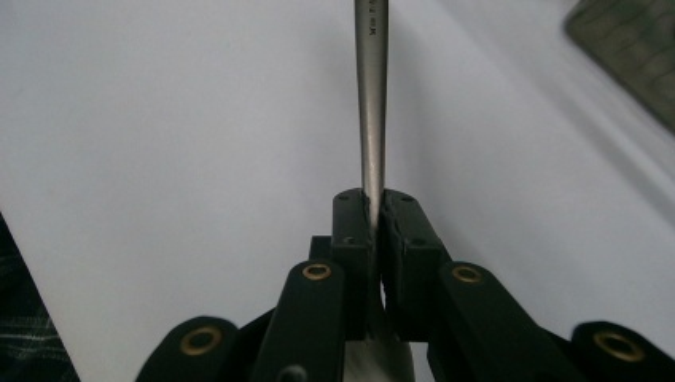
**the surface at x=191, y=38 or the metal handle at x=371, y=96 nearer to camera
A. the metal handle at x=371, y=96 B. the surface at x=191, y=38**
A.

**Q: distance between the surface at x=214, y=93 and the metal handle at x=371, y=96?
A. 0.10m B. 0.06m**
A.

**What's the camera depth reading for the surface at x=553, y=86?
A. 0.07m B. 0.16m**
B.

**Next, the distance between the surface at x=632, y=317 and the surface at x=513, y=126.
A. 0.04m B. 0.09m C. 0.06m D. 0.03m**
B.

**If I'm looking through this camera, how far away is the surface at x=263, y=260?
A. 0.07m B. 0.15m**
B.

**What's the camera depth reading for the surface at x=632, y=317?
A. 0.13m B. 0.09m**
A.

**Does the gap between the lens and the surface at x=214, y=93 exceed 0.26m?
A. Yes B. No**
B.

